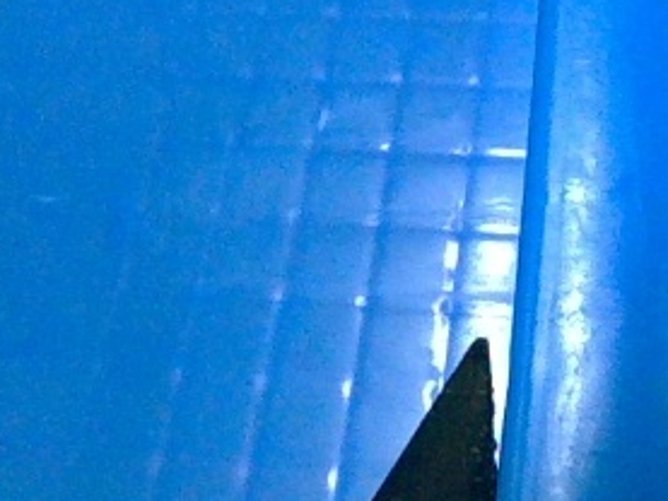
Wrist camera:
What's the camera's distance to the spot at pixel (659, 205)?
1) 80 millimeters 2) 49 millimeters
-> 1)
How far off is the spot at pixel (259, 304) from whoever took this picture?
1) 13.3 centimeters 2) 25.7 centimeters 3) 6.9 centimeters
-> 2)
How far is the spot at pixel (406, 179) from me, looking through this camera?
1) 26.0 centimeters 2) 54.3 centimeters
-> 1)
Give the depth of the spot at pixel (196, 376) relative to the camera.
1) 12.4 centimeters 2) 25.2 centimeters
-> 2)
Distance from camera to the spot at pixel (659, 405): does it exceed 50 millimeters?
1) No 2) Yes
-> 2)
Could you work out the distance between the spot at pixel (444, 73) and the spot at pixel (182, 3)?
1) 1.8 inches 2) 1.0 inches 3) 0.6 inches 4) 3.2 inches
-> 4)
